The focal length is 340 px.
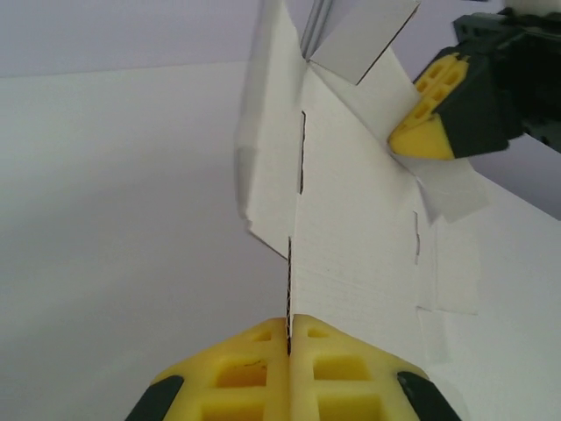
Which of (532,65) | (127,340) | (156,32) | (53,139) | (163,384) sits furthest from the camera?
(156,32)

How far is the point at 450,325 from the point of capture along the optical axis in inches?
12.35

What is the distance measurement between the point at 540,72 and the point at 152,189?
0.292 m

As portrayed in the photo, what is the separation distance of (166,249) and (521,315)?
1.205 ft

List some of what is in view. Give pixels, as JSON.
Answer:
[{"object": "slit", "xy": [301, 153]}]

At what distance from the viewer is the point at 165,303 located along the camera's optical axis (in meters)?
0.238

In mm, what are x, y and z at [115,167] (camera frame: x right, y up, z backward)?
(-152, 40, -320)

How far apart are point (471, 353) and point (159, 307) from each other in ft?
0.868

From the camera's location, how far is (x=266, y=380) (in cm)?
6.4

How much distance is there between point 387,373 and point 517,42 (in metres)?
0.192

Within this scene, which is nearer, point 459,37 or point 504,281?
point 459,37

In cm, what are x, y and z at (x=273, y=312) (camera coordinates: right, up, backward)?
(-0.3, -7.8, -26.2)

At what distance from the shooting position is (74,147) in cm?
32.2

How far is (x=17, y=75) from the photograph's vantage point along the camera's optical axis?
0.376 m

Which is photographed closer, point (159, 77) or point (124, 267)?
point (124, 267)

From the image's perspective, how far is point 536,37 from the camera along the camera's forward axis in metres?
0.171

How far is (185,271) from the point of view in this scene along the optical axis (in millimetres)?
262

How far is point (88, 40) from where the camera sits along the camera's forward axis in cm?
42.5
